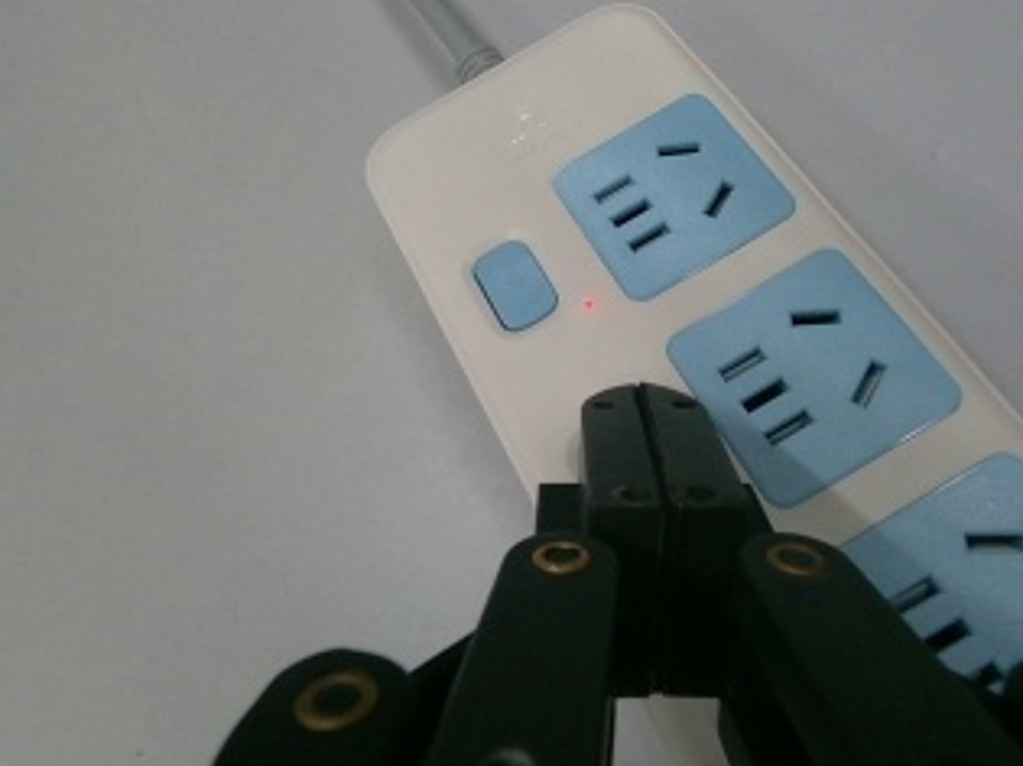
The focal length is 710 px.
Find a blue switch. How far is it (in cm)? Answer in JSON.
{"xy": [514, 287], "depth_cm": 12.8}
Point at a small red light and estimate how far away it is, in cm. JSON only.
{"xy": [589, 303], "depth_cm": 12.4}
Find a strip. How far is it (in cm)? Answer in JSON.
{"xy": [722, 277], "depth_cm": 12.0}
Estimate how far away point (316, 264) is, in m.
0.176
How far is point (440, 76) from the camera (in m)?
0.189
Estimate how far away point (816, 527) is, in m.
0.103
